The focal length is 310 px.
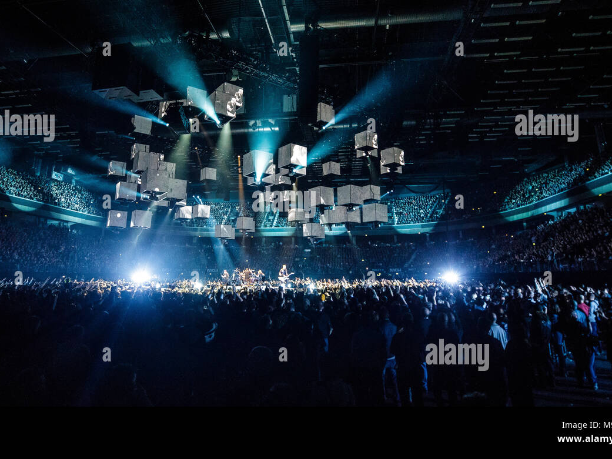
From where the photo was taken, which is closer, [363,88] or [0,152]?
[363,88]

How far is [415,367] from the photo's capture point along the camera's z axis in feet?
15.9

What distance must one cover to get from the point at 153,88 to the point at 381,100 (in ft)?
22.5

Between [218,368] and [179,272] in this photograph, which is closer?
[218,368]

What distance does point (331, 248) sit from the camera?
3792 cm

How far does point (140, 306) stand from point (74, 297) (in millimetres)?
4605

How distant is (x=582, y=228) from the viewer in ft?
60.5

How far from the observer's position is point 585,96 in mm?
13176

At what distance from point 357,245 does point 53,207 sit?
30.0 metres

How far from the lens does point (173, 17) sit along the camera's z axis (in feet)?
25.5

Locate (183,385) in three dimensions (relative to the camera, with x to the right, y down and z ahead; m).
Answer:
(-1.58, 2.00, 3.86)

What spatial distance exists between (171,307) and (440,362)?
5.21m

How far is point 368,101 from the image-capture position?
33.7 feet

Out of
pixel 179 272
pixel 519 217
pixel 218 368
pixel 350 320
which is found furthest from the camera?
pixel 179 272

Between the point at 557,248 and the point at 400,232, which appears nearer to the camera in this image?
the point at 557,248

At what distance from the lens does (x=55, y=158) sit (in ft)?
68.9

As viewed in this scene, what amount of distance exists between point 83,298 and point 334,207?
9.53 metres

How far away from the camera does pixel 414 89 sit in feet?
34.9

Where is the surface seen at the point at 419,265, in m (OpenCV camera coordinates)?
(11.56, 3.71, 32.84)

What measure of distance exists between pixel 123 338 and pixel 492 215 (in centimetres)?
3016

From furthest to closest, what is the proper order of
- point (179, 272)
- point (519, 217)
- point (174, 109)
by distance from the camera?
point (179, 272), point (519, 217), point (174, 109)

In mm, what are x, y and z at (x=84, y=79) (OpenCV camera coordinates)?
(-7986, -5405, 10604)

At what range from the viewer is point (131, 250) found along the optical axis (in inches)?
1198
